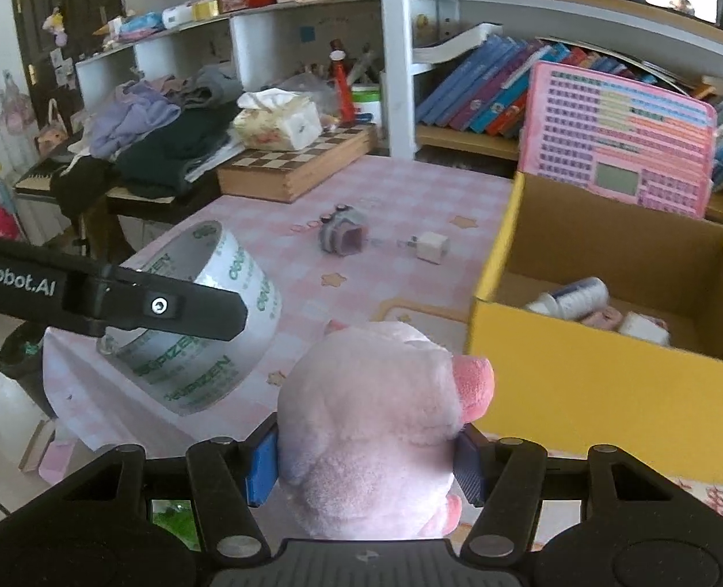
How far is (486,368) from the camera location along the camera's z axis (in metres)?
0.120

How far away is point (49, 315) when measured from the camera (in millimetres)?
83

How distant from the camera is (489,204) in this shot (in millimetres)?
593

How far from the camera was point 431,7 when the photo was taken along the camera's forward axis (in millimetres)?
756

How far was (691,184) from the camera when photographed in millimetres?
510

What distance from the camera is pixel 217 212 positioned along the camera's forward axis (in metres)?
0.627

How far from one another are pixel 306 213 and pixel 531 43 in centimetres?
48.0

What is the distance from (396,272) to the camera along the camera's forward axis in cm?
46.7

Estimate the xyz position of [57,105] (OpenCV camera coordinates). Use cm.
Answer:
(-160.3, -103.0, 170.9)

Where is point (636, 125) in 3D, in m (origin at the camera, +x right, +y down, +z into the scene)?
(0.425, -0.269, 0.534)

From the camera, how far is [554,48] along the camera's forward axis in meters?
0.585

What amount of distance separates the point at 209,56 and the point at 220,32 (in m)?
0.095

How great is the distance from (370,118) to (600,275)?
56.7 cm

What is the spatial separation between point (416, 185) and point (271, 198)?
22.2 cm

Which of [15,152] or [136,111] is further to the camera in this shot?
[15,152]

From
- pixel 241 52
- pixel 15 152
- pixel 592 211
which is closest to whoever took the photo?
pixel 592 211

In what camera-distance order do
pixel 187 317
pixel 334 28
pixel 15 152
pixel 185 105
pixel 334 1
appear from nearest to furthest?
pixel 187 317 → pixel 334 1 → pixel 185 105 → pixel 334 28 → pixel 15 152

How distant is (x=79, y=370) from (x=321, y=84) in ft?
2.212

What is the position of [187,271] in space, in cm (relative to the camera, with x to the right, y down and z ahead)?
(-8.6, -1.2, 20.1)

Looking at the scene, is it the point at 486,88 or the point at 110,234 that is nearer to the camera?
the point at 486,88

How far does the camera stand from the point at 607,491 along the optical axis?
6.3cm

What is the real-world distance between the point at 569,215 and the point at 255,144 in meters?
0.513

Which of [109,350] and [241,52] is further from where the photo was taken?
[241,52]
